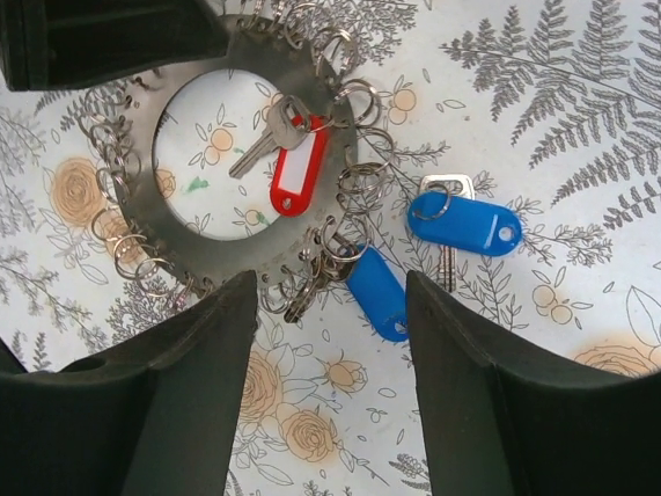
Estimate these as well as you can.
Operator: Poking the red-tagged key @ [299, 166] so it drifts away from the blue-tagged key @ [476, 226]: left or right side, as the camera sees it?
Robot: right
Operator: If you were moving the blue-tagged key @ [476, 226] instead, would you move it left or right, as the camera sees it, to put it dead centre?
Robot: left
